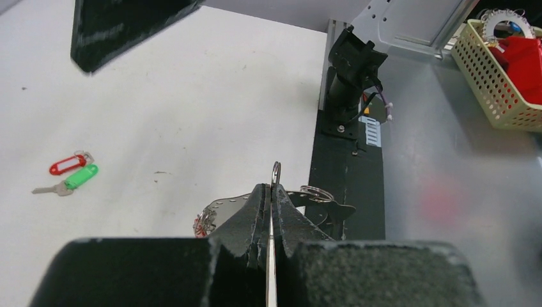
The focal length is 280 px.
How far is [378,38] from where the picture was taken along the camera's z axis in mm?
425

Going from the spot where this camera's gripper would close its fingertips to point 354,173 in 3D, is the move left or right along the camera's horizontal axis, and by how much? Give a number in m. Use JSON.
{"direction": "right", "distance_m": 0.136}

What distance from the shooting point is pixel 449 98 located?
62.1cm

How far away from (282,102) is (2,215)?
459mm

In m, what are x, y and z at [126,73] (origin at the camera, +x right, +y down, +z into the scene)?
(-0.290, -0.163, 0.538)

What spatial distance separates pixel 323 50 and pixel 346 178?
351mm

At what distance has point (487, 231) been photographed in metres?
0.45

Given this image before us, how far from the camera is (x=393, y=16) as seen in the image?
41.3 cm

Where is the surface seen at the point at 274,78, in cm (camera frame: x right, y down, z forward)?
(-0.1, -16.4, 58.3)

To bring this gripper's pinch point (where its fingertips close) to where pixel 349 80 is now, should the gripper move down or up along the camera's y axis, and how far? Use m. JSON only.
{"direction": "up", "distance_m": 0.147}

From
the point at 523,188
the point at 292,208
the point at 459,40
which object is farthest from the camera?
the point at 459,40

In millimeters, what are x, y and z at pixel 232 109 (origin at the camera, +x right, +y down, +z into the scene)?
(-80, -87, 519)

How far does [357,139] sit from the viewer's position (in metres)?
0.51

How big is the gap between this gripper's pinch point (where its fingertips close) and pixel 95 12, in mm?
139

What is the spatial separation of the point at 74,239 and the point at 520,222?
2.268ft

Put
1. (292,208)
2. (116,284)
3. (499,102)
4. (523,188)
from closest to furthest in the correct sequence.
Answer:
(116,284), (292,208), (523,188), (499,102)

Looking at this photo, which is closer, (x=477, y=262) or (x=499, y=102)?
(x=477, y=262)

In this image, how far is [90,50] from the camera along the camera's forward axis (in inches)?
6.31

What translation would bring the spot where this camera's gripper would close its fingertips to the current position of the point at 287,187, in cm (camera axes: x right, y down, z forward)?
(2.1, 3.0, 29.2)

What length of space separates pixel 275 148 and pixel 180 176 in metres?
0.16

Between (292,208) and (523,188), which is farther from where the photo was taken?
(523,188)

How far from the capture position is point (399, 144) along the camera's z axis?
0.53 meters

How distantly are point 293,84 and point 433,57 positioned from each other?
1.331 feet

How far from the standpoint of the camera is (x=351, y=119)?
527 mm

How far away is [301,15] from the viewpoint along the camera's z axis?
28.93 inches

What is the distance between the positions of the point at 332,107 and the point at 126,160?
1.236ft
